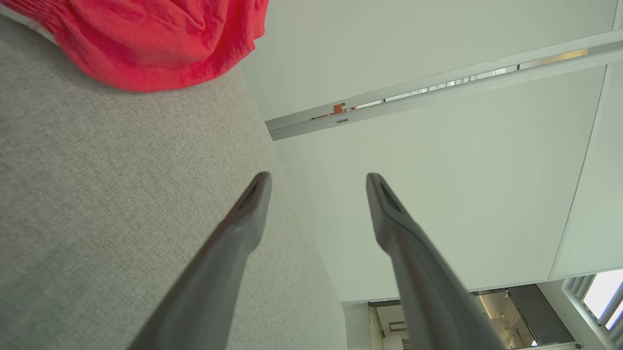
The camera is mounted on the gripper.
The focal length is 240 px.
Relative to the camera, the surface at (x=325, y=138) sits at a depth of 78.2 cm.
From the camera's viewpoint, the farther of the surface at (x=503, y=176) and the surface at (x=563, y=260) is the surface at (x=563, y=260).
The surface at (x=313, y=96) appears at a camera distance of 71.8 cm.
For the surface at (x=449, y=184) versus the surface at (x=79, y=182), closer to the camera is the surface at (x=79, y=182).
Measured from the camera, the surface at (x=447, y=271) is 6.3 cm away.
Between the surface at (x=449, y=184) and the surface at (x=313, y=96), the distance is 55.8 cm.
